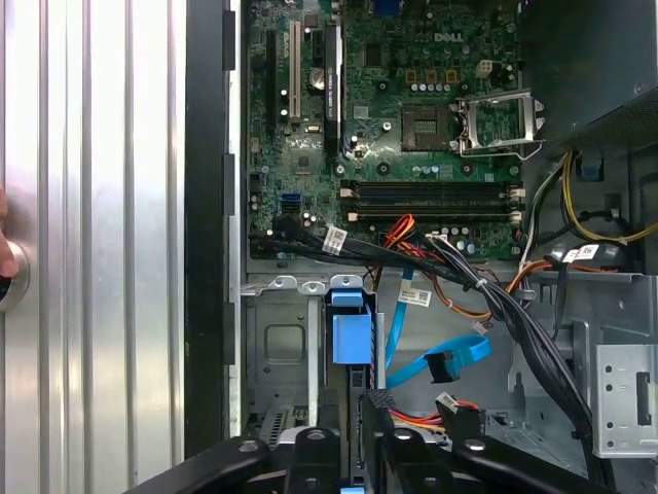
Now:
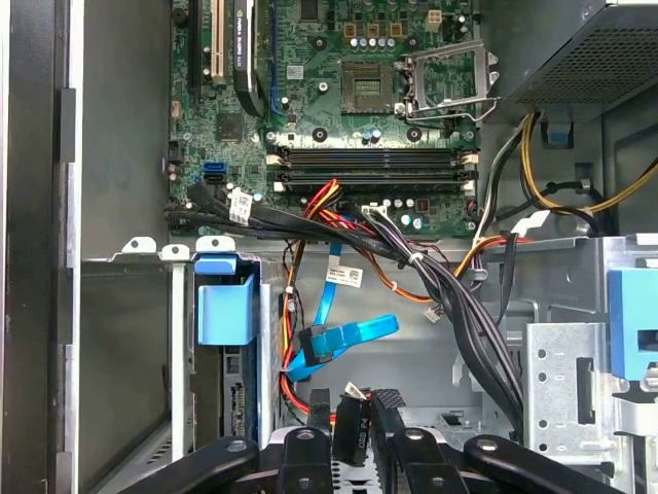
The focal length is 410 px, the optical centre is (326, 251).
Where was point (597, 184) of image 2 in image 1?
[624, 213]
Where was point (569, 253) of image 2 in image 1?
[623, 285]
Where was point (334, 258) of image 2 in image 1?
[406, 282]
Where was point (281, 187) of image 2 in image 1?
[355, 218]
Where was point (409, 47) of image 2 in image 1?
[461, 91]
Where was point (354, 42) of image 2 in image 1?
[414, 87]
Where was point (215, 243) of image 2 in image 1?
[346, 280]
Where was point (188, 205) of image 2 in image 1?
[269, 232]
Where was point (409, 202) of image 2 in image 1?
[464, 230]
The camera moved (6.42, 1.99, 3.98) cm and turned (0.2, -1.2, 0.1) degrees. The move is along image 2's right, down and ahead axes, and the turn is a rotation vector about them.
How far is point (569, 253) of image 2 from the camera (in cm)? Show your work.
In image 1: (623, 285)
Lens distortion: small
Without the rotation = (623, 285) rotated by (-0.2, 1.2, -0.1) degrees = (636, 286)
Shift in x = 636 − 569 = 67 px
Pixels from centre = 636 − 326 = 310 px
Depth = (focal length × move right − pixels from centre × move ahead) ÷ shift = (410 × 6.42 − 310 × 3.98) ÷ 67 = (2632.2 − 1233.8) ÷ 67 = 1398.4 ÷ 67 = 20.9 cm
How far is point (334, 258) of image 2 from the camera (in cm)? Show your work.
In image 1: (406, 282)
Lens distortion: small
Without the rotation = (406, 282) rotated by (-0.2, 1.2, -0.1) degrees = (415, 283)
Shift in x = 415 − 334 = 81 px
Pixels from centre = 415 − 326 = 89 px
Depth = (focal length × move right − pixels from centre × move ahead) ÷ shift = (410 × 6.42 − 89 × 3.98) ÷ 81 = (2632.2 − 354.22) ÷ 81 = 2277.98 ÷ 81 = 28.1 cm
